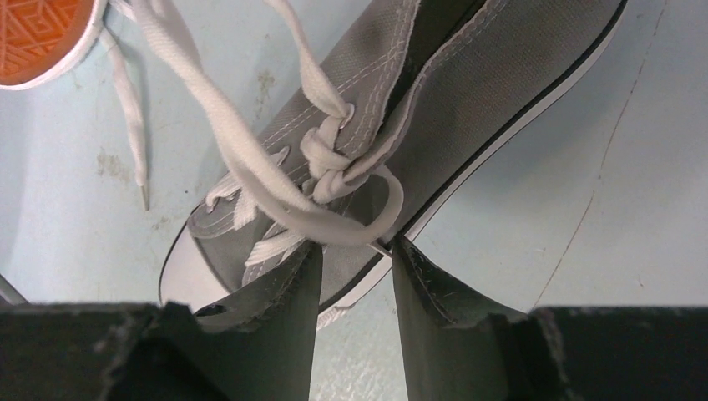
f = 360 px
The gripper's remaining advance to be level with the orange sole is 14.7 cm.
Distance from the claw tips to the shoe at <446, 70> is estimated at 7.5 cm.
The lateral shift required before the jaws line up with the orange sole is 19.7 cm left.
